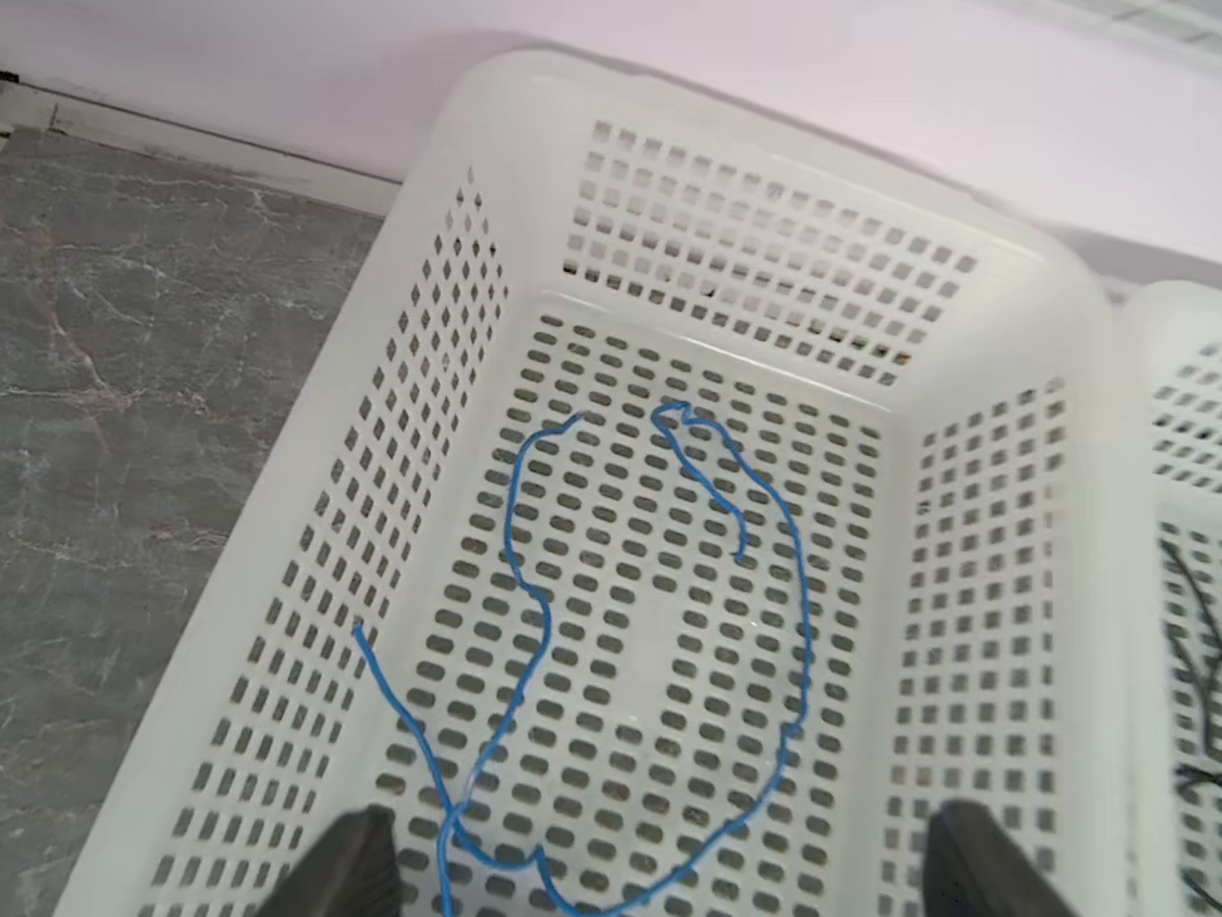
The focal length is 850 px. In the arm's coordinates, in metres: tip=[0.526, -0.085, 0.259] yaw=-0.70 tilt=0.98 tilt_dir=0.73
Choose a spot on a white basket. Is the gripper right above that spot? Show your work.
White basket: pixel (626, 248)
Going straight down, the gripper lands at: (506, 875)
Gap right in the picture ≈ 0.035 m
Gap up in the picture ≈ 0.226 m
Picture right, in the arm's axes = (cos(yaw), sin(yaw)) = (cos(-0.70), sin(-0.70)) = (0.765, -0.644)
Picture up, in the arm's axes = (-sin(yaw), cos(yaw)) = (0.644, 0.765)
Move = gap right × picture right + gap up × picture up = 0.035 × (0.765, -0.644) + 0.226 × (0.644, 0.765) = (0.172, 0.150) m
Target = tip + move = (0.526, -0.085) + (0.172, 0.150) = (0.698, 0.065) m
Distance to move = √(0.172² + 0.150²) = 0.228 m
Lined up (within 0.02 m)? 0.228 ≥ 0.02, so no
